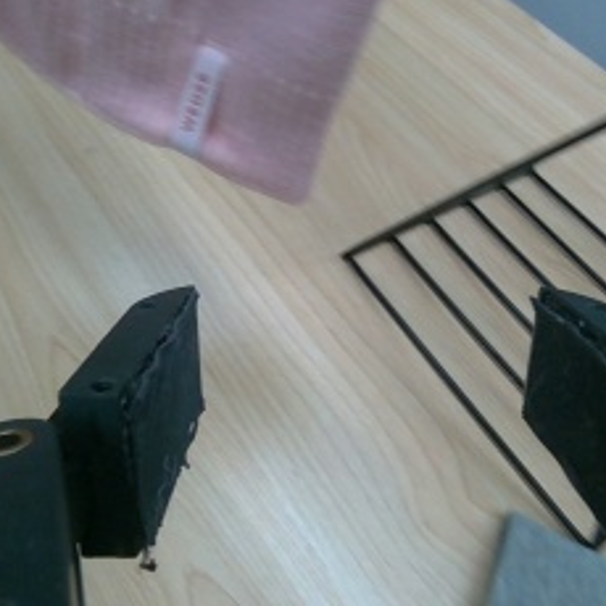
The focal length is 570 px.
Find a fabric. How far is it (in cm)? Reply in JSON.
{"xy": [119, 32], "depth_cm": 18.1}
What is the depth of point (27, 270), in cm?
30.0
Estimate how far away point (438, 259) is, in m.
0.340
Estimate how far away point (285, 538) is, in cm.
24.4
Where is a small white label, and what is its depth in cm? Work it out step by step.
Position in the image: (201, 85)
Endpoints: (182, 152), (212, 48)
Apparent size = sqrt((212 - 182)**2 + (152 - 48)**2) = 108 px
True size ~ 3.5 cm
Distance from the camera = focal length * true size / apparent size = 570 * 3.5 / 108 = 18.5 cm
